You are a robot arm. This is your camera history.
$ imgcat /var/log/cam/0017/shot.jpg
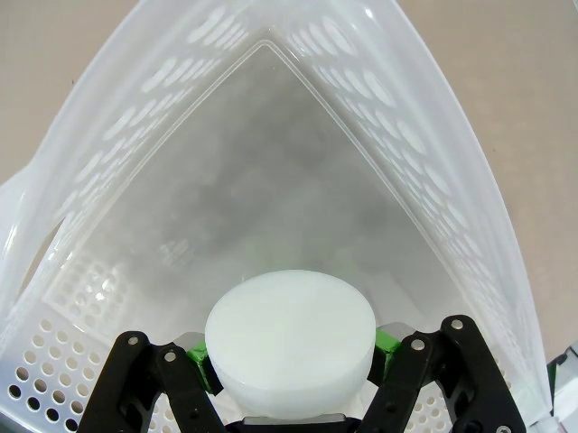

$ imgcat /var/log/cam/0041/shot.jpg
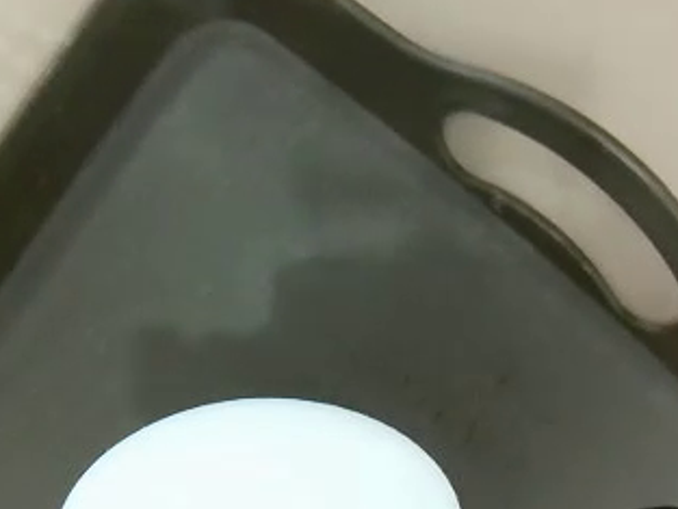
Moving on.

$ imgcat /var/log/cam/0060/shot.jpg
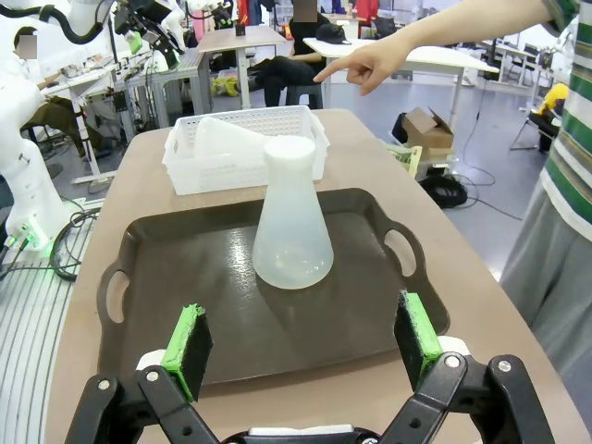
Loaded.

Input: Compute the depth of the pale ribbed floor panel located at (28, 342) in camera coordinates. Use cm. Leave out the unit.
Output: 46.4
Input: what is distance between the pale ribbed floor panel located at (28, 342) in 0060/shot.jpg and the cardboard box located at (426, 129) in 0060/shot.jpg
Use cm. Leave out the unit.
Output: 218.8
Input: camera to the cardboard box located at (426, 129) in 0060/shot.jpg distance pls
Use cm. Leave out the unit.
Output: 196.3
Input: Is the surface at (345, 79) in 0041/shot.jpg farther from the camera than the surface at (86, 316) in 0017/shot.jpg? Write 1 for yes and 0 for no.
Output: 1
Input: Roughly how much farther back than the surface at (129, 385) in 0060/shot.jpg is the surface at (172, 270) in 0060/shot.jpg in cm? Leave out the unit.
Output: 34.6
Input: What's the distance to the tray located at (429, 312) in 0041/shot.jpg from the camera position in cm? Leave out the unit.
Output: 23.5
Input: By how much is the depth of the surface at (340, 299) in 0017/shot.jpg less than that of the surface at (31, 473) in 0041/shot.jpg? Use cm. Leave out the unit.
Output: 14.6
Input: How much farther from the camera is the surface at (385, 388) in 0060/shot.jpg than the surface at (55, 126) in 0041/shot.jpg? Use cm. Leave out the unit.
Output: 8.4
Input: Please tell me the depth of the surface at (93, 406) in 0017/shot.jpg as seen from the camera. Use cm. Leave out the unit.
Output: 6.9
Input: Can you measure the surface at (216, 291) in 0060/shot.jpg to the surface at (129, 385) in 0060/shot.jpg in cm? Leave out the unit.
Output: 32.5
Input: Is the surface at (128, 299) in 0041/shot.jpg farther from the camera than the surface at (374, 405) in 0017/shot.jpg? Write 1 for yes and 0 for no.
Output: 1
